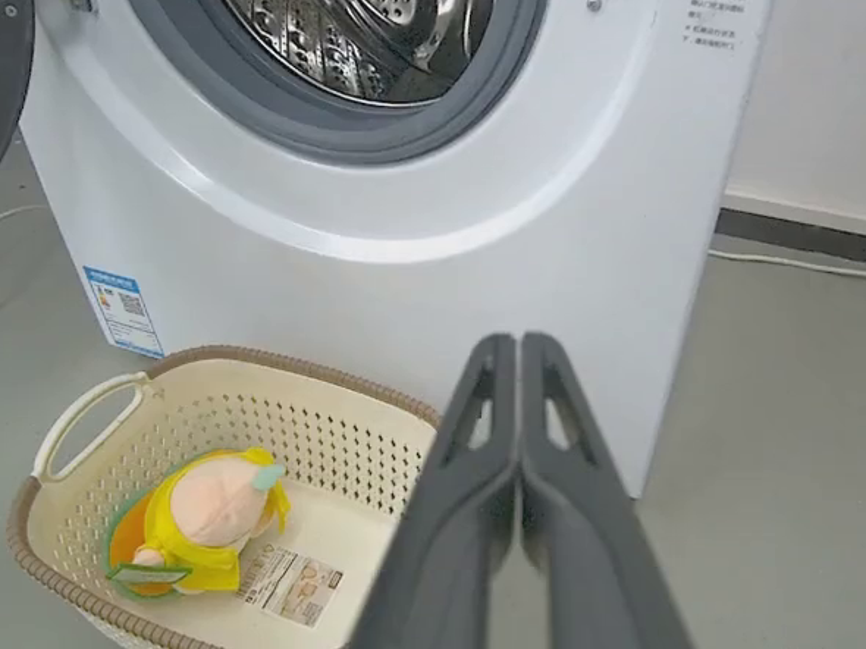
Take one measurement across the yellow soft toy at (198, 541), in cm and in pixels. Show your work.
True size ~ 9.9 cm
Edge pixels: (193, 460), (202, 590)
Apparent size = sqrt((202 - 193)**2 + (590 - 460)**2) = 130 px
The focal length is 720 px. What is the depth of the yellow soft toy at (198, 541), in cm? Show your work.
Depth = focal length * true size / apparent size = 720 * 9.9 / 130 = 54.8 cm
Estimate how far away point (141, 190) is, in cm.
63.6
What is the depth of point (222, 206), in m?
0.620
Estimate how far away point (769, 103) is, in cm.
95.2
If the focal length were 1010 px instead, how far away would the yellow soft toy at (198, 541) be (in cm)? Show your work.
Depth = focal length * true size / apparent size = 1010 * 9.9 / 130 = 76.9 cm
